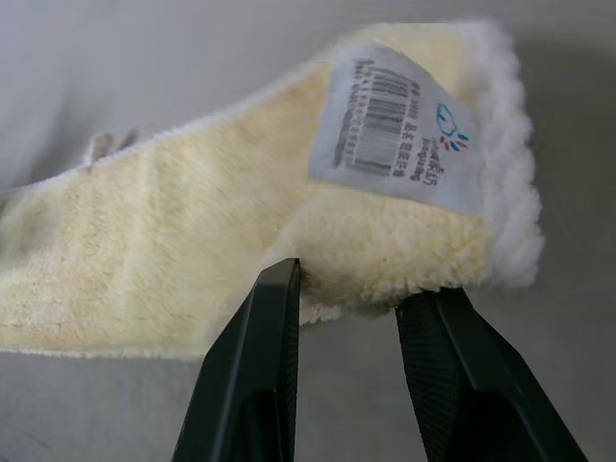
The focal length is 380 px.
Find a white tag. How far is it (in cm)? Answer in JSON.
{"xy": [398, 131], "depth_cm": 8.3}
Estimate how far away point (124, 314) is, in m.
0.168
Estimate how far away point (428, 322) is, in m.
0.069
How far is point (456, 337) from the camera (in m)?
0.065
